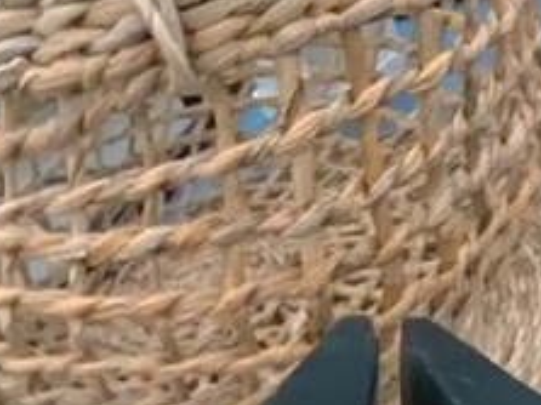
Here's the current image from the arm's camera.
estimated depth of pixel 403,69: 228 millimeters
range to pixel 149,292: 236 millimeters
pixel 124,202 z-depth: 232 millimeters
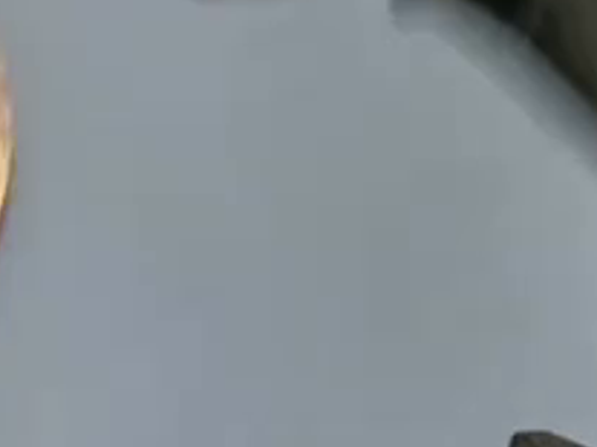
estimated depth of pixel 82,82: 397 millimeters
range to pixel 341,356: 328 millimeters
pixel 399,255 z-depth: 369 millimeters
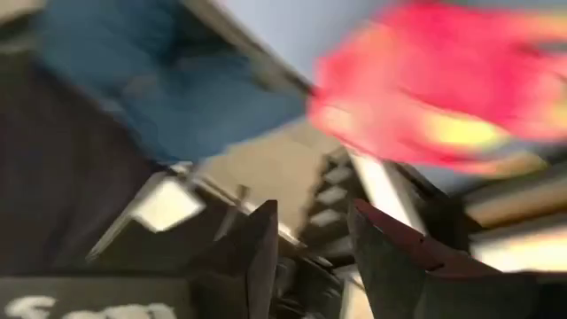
estimated depth of pixel 396,282: 69 millimeters
range to pixel 150,136: 601 millimeters
pixel 214,128 z-depth: 574 millimeters
